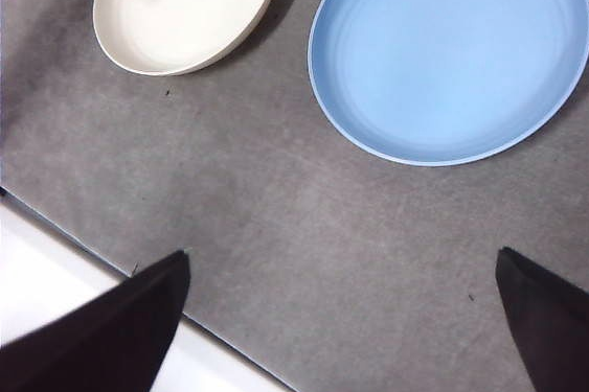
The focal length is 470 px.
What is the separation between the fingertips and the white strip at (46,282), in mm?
Around 394 mm.
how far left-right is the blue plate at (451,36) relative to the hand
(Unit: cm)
Right by 8.2 cm.
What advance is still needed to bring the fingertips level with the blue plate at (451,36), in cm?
Around 26.4 cm.
